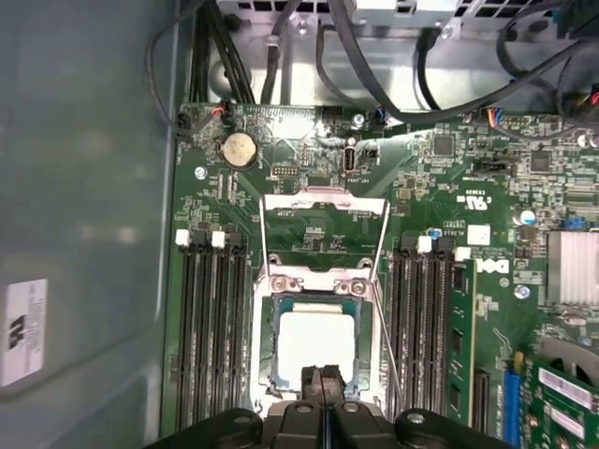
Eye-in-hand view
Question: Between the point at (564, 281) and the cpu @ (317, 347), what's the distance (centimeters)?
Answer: 14.5cm

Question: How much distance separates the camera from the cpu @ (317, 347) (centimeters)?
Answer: 21.1cm

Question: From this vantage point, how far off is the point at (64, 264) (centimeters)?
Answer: 13.1cm

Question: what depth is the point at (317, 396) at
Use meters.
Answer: 0.125m

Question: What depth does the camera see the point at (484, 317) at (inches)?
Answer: 8.6in

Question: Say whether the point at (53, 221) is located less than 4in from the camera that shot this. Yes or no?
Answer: no

